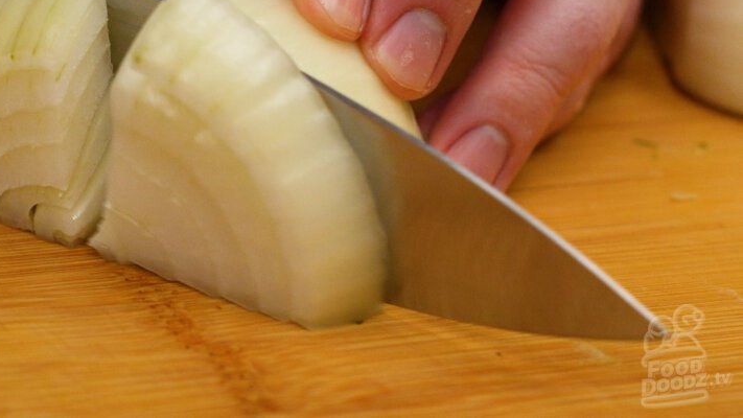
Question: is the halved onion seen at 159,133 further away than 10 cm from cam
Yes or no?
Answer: yes

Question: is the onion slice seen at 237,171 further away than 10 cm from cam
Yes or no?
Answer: yes

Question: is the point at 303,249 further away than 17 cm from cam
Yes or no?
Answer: yes

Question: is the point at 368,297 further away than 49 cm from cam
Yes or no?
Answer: no

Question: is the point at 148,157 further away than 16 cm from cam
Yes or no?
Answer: yes

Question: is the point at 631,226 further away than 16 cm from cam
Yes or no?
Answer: yes

